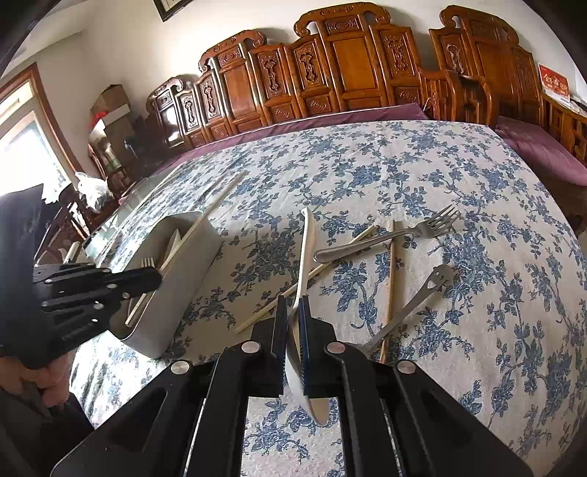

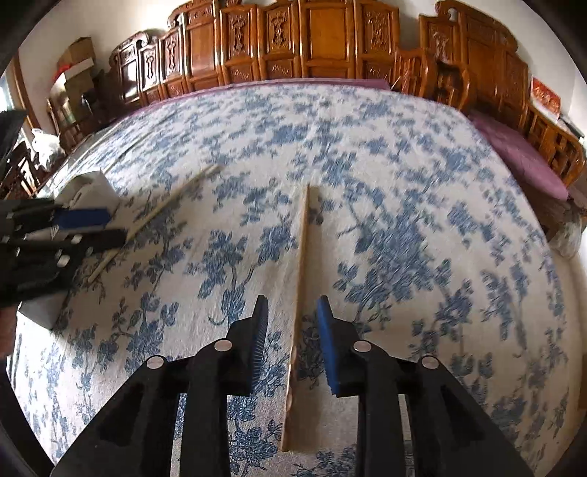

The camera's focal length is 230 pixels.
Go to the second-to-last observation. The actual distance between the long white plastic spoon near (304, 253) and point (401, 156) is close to 31.7 cm.
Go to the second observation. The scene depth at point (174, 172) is 25.2 cm.
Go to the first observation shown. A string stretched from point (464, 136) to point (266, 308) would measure 53.1 cm.
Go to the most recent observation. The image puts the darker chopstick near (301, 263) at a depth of 15.8 cm.
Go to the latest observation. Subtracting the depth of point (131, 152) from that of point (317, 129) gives -5.4 cm.
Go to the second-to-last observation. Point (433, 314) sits 16.5 cm from the camera.
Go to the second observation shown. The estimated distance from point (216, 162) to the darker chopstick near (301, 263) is 17.6 cm.
